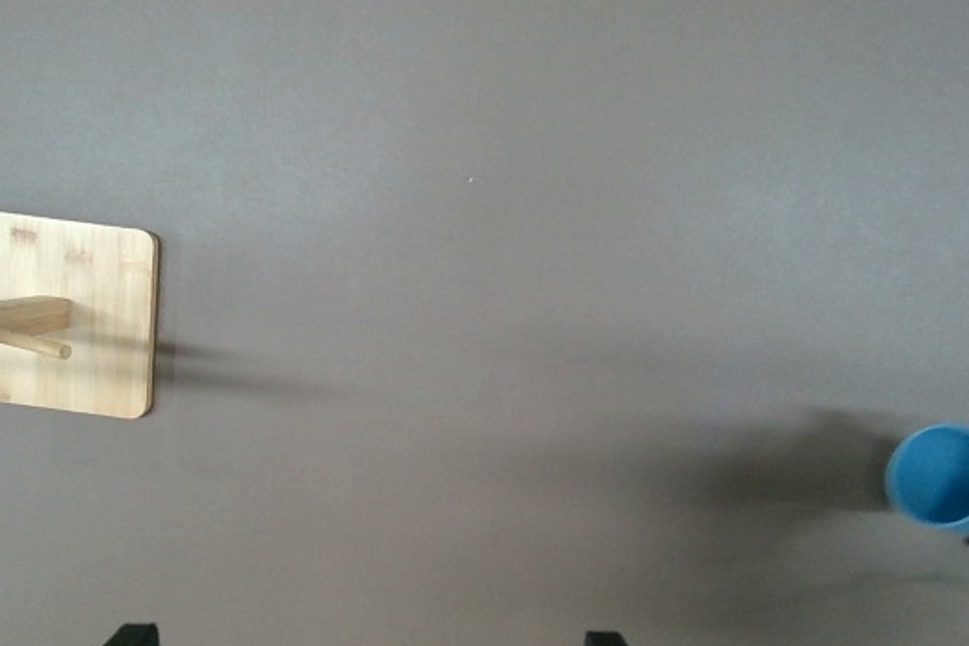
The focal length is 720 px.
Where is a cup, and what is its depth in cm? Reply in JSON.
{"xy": [949, 479], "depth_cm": 55.1}
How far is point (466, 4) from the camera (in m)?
0.552
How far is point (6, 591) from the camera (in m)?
0.660
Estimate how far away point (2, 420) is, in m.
0.627
